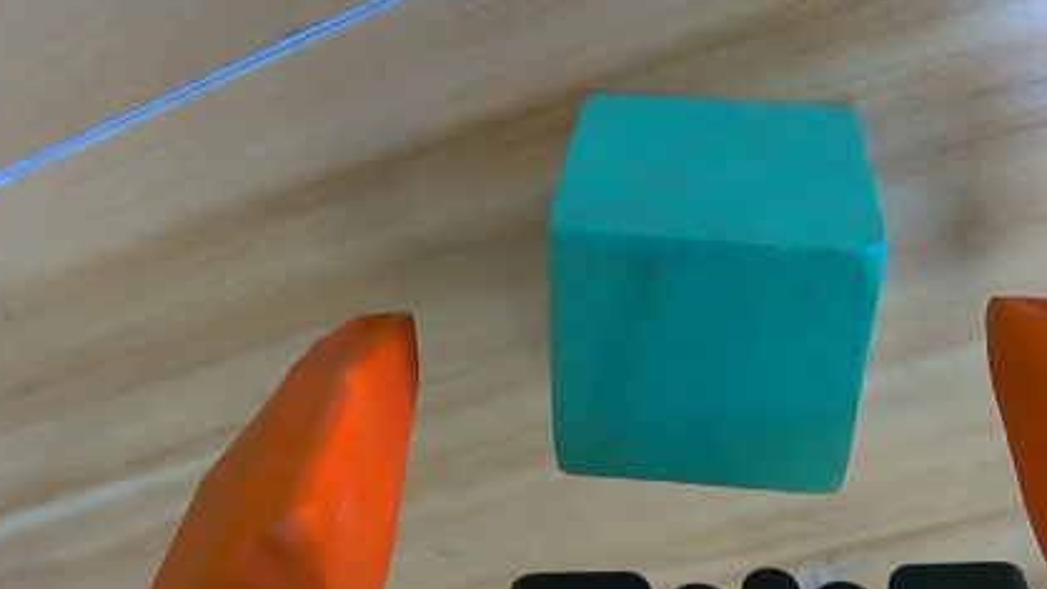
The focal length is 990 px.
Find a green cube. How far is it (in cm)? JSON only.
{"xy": [717, 289], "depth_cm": 11.7}
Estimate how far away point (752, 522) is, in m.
0.197
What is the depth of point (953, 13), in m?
0.137
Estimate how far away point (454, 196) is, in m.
0.161
